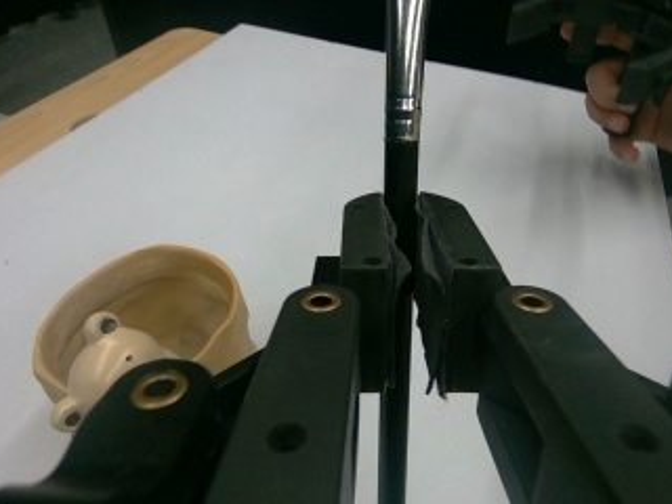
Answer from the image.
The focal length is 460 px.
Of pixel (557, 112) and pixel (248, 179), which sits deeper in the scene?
pixel (557, 112)
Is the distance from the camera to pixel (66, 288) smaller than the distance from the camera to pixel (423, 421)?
No.
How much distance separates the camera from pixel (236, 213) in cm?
34.3
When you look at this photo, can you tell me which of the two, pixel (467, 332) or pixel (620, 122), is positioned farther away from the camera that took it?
pixel (620, 122)
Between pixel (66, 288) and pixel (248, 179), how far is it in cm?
14.9
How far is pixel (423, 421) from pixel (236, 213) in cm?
19.9
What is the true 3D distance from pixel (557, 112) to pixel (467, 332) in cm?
46.5
